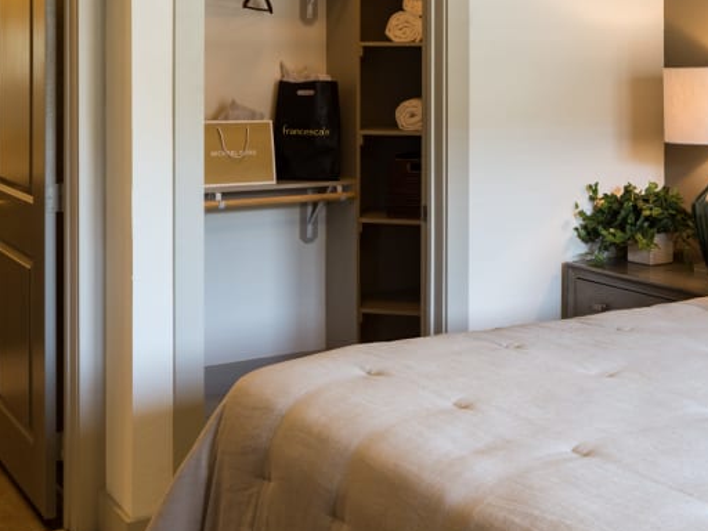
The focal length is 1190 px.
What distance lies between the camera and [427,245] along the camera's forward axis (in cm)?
403

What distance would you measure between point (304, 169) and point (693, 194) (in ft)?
5.16

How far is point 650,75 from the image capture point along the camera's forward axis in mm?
4358

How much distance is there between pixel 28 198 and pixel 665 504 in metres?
2.61

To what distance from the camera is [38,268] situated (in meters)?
3.72

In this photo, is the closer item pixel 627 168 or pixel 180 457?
pixel 180 457

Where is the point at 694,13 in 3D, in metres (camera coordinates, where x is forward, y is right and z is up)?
(4.24, 1.24, 0.92)

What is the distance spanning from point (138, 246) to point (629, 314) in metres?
1.37

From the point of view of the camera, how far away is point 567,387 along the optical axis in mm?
2330

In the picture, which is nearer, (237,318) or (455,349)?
(455,349)

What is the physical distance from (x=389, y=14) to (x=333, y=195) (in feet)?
2.55

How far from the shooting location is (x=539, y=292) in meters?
4.23

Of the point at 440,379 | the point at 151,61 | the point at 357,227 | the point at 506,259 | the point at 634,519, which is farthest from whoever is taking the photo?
the point at 357,227

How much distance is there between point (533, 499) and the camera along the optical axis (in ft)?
5.72

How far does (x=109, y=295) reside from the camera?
3555 millimetres

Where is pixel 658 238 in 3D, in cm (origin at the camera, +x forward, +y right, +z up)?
(408, 106, 9)

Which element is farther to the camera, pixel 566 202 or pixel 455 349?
pixel 566 202

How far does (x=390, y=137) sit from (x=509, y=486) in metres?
3.31

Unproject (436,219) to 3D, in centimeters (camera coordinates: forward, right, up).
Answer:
(399, 28, 16)

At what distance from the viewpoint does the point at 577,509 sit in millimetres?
1700

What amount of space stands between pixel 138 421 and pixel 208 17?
1954 millimetres

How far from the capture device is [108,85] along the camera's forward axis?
350 centimetres

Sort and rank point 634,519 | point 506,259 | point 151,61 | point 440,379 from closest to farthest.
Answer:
point 634,519, point 440,379, point 151,61, point 506,259
